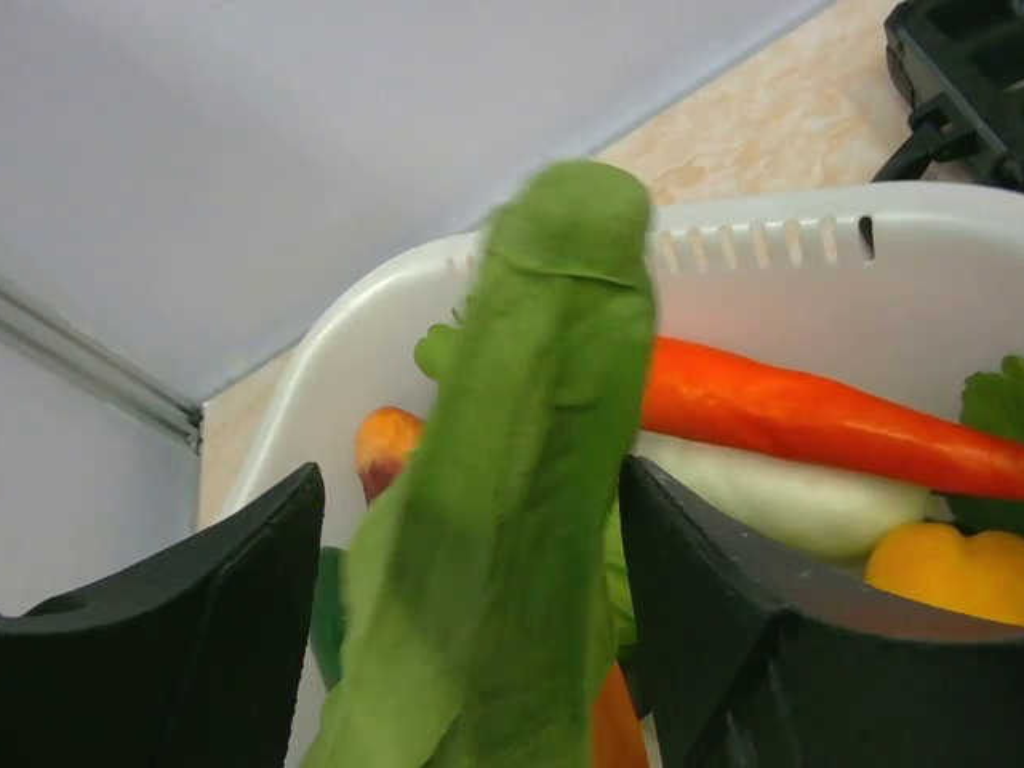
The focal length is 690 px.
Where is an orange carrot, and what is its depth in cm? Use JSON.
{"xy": [732, 400], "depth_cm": 27.9}
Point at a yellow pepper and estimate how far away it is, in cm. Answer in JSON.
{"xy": [981, 575], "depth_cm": 23.2}
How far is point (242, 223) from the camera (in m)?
0.566
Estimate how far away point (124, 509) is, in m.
0.581
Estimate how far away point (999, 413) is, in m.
0.243
